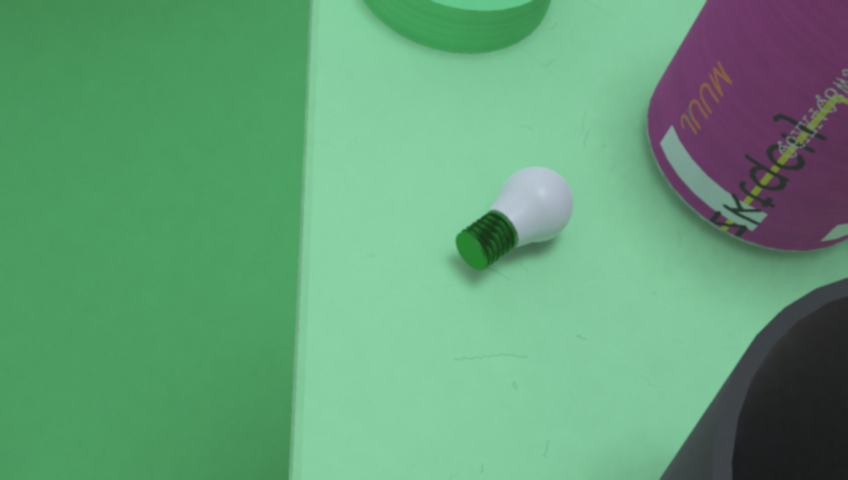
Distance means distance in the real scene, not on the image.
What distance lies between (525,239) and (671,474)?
0.301ft

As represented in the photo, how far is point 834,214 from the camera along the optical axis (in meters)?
0.254

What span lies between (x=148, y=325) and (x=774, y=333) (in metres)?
1.047

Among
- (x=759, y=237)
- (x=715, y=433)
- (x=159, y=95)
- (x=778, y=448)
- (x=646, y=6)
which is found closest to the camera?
(x=715, y=433)

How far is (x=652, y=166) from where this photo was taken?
284mm

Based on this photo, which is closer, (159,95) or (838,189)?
(838,189)

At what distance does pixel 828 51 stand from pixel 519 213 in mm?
82

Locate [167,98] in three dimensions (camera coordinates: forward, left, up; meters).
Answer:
(1.291, 0.349, 0.193)

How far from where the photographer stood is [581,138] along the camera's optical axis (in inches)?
11.22

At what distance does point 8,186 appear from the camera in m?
1.184

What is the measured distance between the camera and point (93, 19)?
1.338 meters

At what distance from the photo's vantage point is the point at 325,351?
0.237 meters

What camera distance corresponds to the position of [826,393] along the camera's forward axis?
0.190 metres

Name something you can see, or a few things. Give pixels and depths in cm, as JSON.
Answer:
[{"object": "bulb", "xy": [518, 217], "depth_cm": 24.6}]

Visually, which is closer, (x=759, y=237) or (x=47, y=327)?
(x=759, y=237)

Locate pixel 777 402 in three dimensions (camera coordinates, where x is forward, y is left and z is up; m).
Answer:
(0.190, -0.071, -0.033)

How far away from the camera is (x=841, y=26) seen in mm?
207

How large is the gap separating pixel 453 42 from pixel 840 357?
0.507 feet
